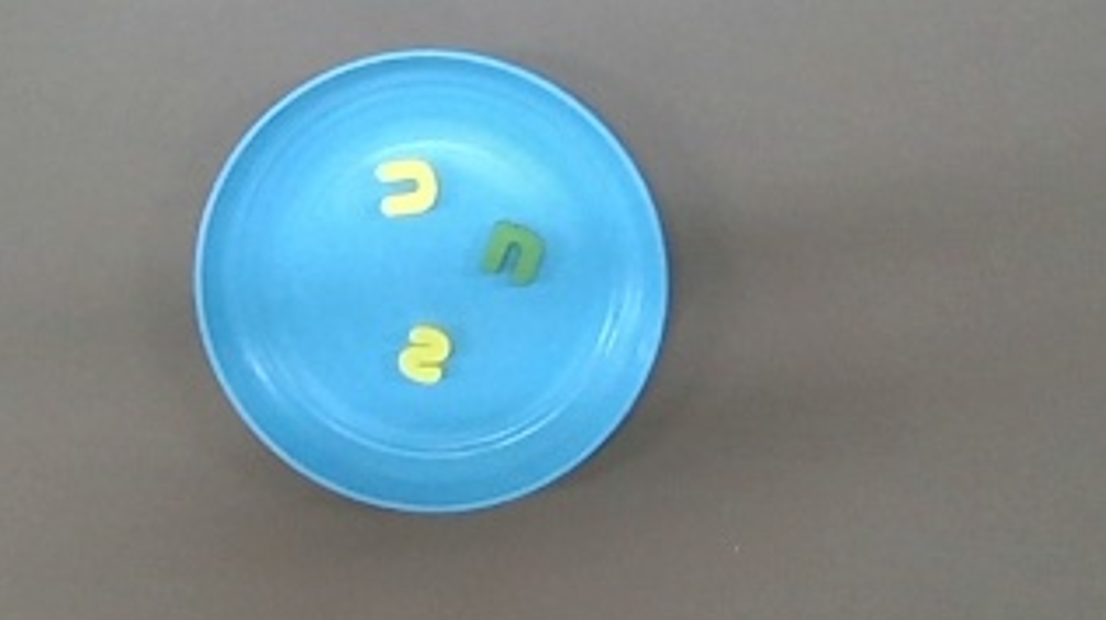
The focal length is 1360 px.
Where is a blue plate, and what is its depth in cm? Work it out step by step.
Pixel: (292, 408)
Edges: (194, 281), (670, 281)
Apparent span = 670 - 194 = 476 px
Real span: about 19.8 cm
Distance = focal length * real span / apparent span = 1360 * 19.8 / 476 = 56.6 cm
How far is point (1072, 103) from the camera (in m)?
0.569
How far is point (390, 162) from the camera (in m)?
0.575
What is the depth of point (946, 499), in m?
0.603
